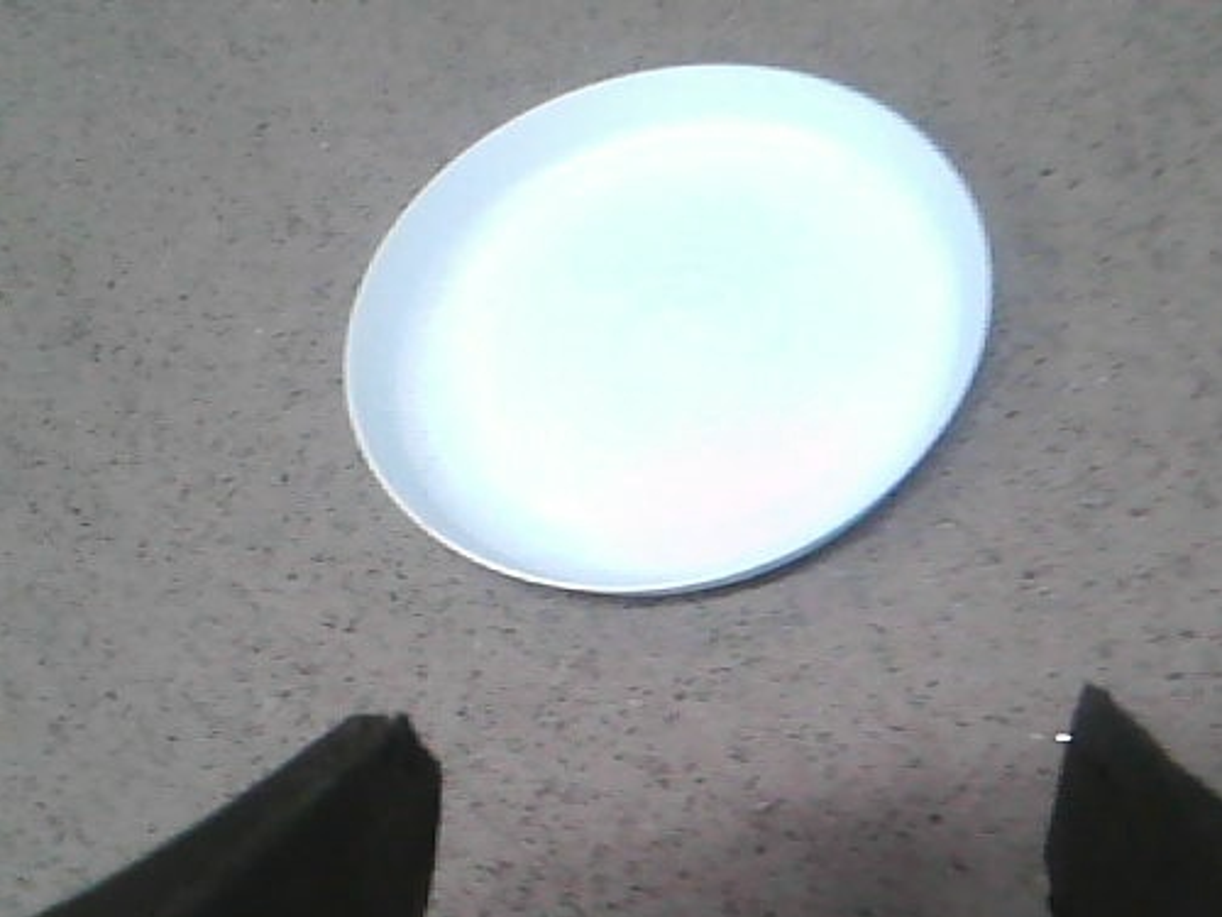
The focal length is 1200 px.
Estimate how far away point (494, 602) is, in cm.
32.4
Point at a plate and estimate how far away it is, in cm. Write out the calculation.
Pixel: (673, 324)
Edges: (350, 330), (986, 330)
Size in the image = 986 − 350 = 636 px
Real size ≈ 18.2 cm
Distance from the camera = focal length × real size / size in the image = 1200 × 18.2 / 636 = 34.3 cm
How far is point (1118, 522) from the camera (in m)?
0.301
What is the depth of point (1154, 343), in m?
0.324
